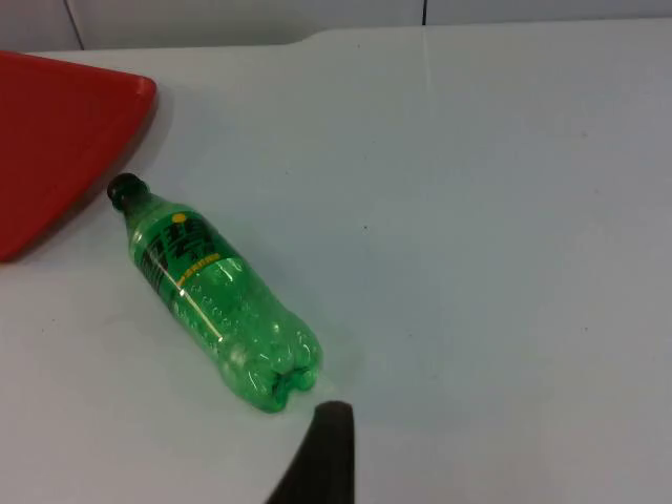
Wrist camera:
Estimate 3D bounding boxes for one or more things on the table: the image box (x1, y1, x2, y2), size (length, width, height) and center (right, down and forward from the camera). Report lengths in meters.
1. green plastic bottle: [107, 173, 321, 412], [0.238, 0.059, 0.056], [-0.105, 0.020, 0.468] m

